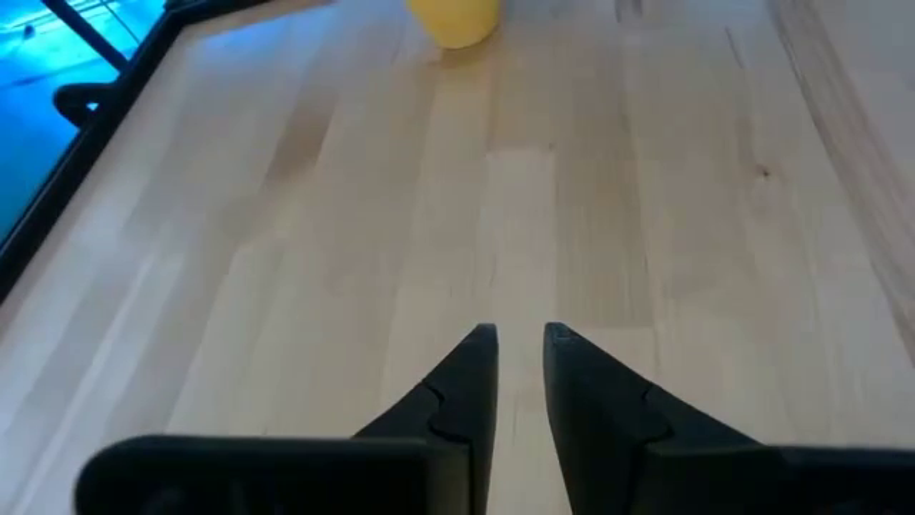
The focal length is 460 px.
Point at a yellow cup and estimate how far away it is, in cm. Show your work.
Location: (459, 22)
Edge pixels: (421, 24), (496, 24)
Apparent span = 496 − 421 = 75 px
True span ≈ 6.3 cm
Distance = focal length × true span / apparent span = 460 × 6.3 / 75 = 38.6 cm
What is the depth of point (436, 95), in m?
0.367
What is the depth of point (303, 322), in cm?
28.9
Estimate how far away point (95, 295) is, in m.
0.368
